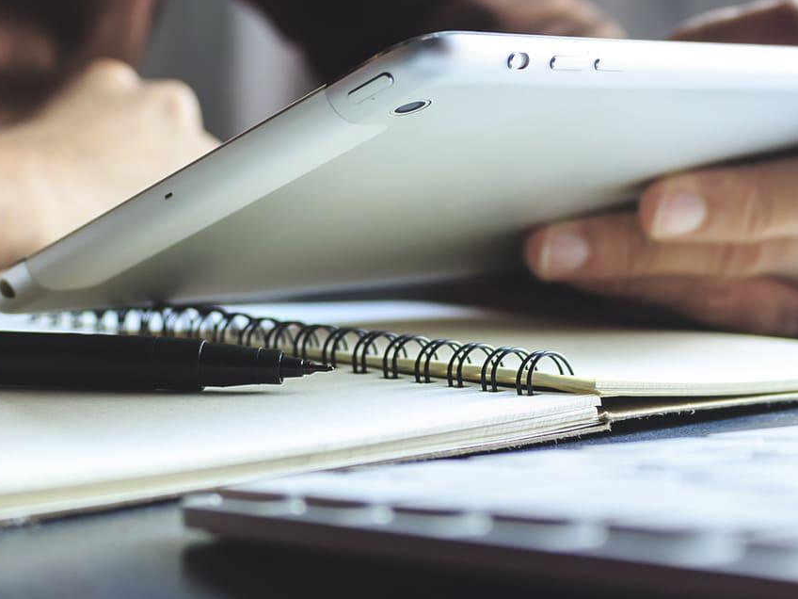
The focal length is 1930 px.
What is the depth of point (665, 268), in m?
0.471
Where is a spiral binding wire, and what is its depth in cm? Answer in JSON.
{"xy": [321, 342], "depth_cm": 39.1}
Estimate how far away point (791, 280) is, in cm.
48.6
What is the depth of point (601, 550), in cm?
23.8
